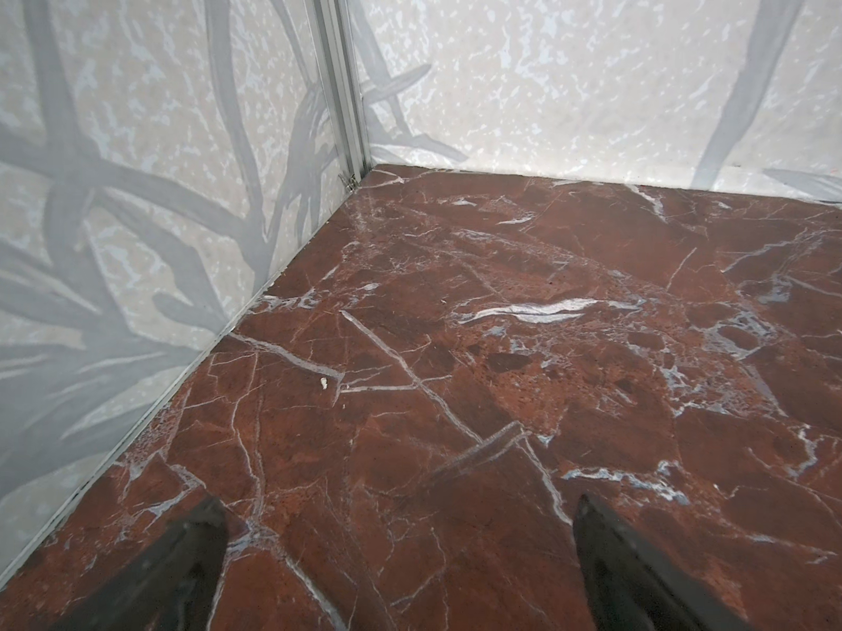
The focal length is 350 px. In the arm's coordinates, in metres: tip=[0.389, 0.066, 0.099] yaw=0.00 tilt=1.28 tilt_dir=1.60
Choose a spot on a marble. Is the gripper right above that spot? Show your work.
Marble: pixel (511, 343)
Spot straight below the gripper: (420, 594)
Gap right in the image: about 0.069 m
Gap up in the image: about 0.127 m
Image right, in the arm's axes = (cos(yaw), sin(yaw)) = (cos(0.00), sin(0.00)) = (1.000, 0.000)
Image up, in the arm's axes = (-sin(yaw), cos(yaw)) = (0.000, 1.000)
Move = gap right * image right + gap up * image up = 0.069 * (1.000, 0.000) + 0.127 * (0.000, 1.000) = (0.069, 0.127) m
Goal = tip + move = (0.389, 0.066) + (0.069, 0.127) = (0.458, 0.193) m
Distance to move = sqrt(0.069^2 + 0.127^2) = 0.145 m
Lined up (within 0.02 m)? 0.145 >= 0.02, so no
